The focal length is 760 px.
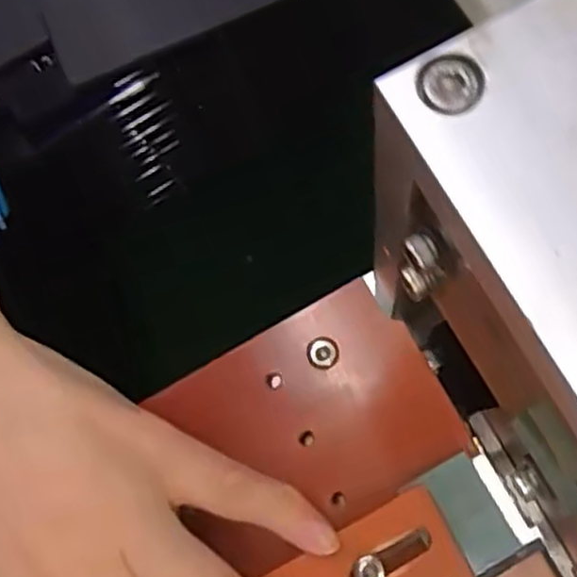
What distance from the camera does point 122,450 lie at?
208 millimetres

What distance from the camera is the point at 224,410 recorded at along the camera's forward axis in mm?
237

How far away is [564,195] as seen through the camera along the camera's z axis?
10.2 centimetres

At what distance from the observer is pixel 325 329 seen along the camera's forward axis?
237mm

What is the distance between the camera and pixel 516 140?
104mm

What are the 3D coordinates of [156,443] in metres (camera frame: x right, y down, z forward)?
(-0.035, 0.041, 0.213)

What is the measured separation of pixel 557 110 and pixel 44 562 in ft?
0.522

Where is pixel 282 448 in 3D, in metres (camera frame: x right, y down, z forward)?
(-0.001, 0.048, 0.235)

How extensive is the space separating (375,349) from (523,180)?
13.8cm

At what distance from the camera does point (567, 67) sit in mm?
106

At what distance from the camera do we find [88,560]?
0.638 ft

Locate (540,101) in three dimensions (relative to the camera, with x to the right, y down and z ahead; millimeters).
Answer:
(37, -27, 105)

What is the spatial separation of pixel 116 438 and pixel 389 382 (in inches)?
3.22

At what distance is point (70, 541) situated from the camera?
0.194m

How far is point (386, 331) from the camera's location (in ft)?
0.775
